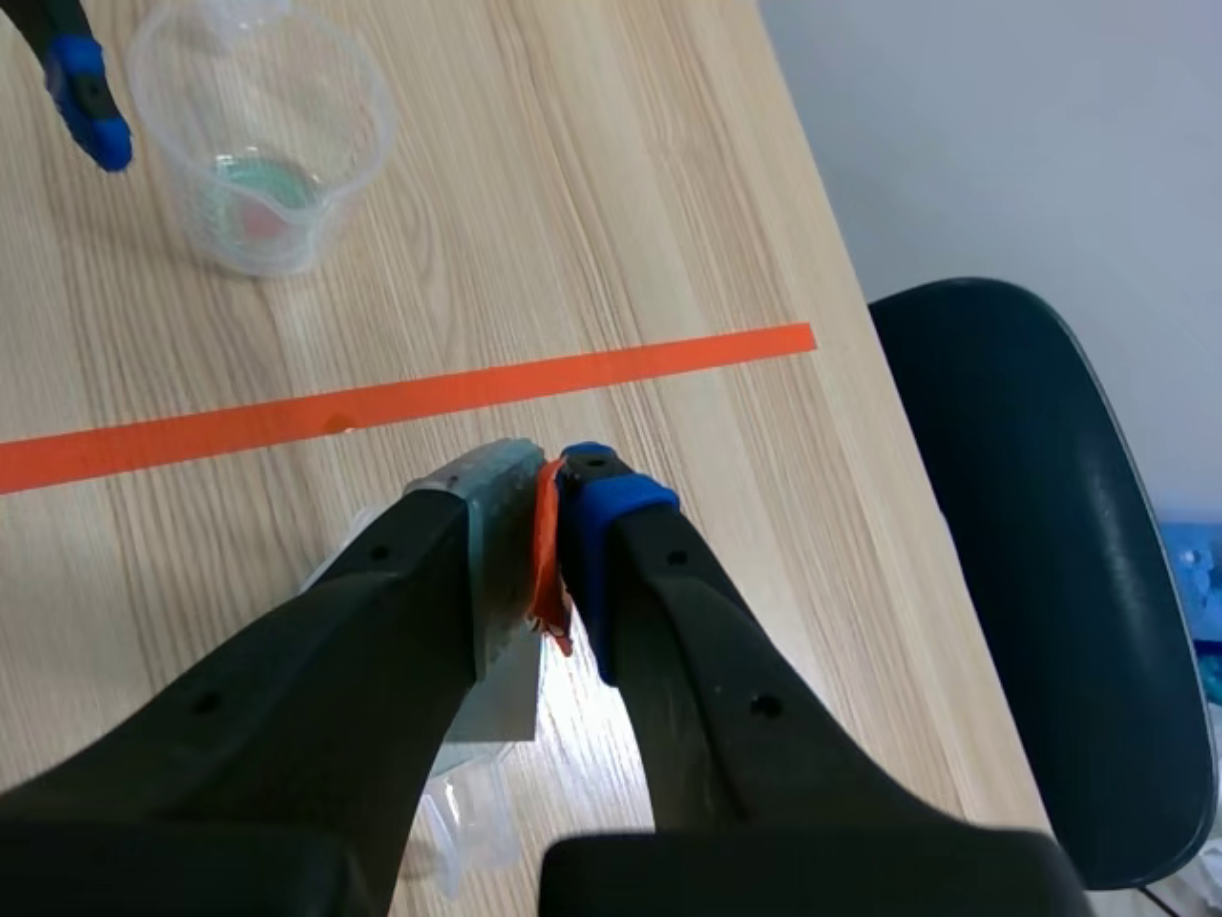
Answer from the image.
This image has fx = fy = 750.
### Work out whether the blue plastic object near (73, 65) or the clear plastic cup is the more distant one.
The clear plastic cup, by depth.

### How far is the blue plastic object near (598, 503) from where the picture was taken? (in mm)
Its depth is about 105 millimeters.

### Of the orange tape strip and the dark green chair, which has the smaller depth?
The orange tape strip is nearer.

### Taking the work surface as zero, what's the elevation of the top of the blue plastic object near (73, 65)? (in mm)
It reaches 163 millimeters.

